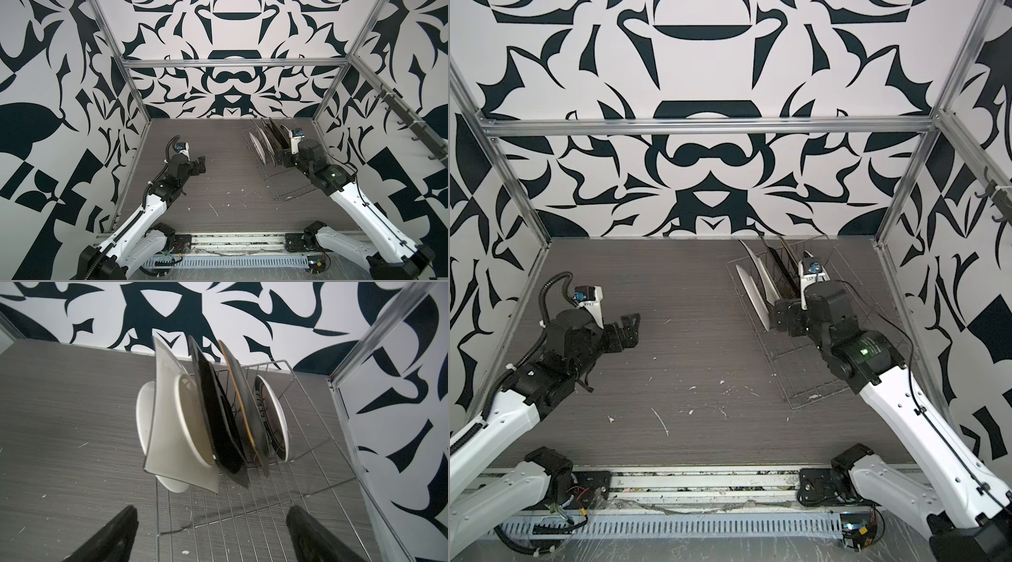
Input: how far ahead along the gripper direction is the white square plate at 175,437
I need it in millimetres. No need to be exact. Digits only.
Output: 100
Input: How far left or right should I steer the arm to line up with the white square plate at 175,437 (millimetres)? No need to be exact.
Output: 45 left
